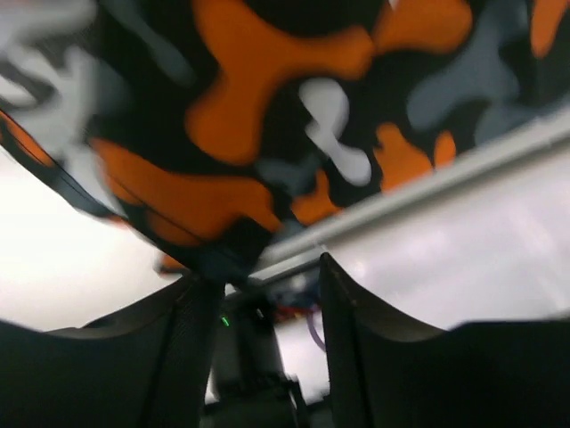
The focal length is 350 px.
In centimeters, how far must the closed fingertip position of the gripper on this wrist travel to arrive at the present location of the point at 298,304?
19.9

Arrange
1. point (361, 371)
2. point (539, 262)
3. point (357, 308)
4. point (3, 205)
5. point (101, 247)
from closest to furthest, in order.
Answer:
point (361, 371) → point (357, 308) → point (3, 205) → point (101, 247) → point (539, 262)

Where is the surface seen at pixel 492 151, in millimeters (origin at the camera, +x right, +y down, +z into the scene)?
(135, -43, 226)

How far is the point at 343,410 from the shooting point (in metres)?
0.082

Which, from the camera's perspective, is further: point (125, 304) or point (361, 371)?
point (125, 304)

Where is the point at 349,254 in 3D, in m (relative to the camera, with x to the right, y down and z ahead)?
(0.053, 0.031, 0.288)

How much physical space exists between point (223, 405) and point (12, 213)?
0.598 feet

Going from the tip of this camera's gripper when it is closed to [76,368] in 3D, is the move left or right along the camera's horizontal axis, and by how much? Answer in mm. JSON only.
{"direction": "left", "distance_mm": 23}

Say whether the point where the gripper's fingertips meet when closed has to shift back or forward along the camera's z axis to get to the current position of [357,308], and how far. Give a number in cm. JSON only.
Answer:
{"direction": "back", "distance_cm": 6.4}

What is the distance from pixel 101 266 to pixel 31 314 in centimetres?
8.5

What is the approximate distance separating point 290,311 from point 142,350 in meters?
0.293

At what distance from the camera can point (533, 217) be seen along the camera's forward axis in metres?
0.303

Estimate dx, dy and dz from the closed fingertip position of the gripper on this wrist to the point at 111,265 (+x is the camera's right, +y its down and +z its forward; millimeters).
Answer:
(-111, 16, 85)

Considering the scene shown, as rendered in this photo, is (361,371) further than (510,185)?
No

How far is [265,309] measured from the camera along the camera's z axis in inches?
12.30

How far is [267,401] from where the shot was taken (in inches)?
9.53

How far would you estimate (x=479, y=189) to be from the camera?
0.834 feet

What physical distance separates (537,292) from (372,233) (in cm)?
37.6

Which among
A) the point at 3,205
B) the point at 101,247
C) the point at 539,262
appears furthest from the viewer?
the point at 539,262

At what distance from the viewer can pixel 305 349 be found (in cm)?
44.1

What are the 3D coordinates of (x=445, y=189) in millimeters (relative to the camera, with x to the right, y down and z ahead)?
(114, -20, 248)

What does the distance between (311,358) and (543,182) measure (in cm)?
34.0

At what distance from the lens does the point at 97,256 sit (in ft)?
0.736

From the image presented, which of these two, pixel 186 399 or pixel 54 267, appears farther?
pixel 54 267

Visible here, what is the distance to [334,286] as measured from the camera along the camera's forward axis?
0.103 meters

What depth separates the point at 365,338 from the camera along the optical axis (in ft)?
0.204

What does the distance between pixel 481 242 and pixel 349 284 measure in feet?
0.893
